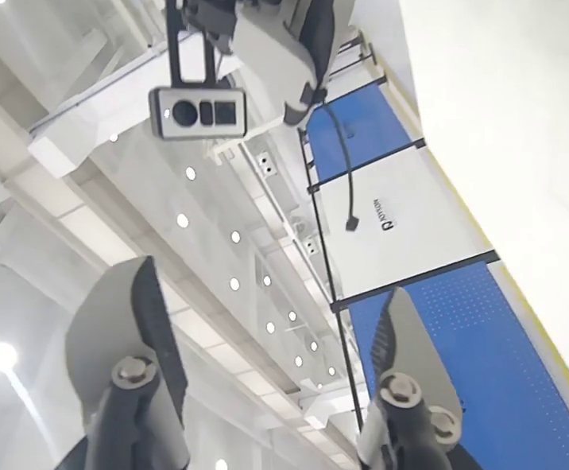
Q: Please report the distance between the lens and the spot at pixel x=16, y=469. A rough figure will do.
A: approximately 323 cm
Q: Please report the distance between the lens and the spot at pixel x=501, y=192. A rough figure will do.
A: approximately 46 cm
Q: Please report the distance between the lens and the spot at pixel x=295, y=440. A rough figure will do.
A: approximately 592 cm
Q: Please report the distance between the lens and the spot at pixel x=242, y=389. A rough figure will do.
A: approximately 592 cm
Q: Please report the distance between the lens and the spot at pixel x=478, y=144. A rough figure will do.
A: approximately 49 cm
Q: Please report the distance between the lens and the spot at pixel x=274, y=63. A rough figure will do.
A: approximately 18 cm
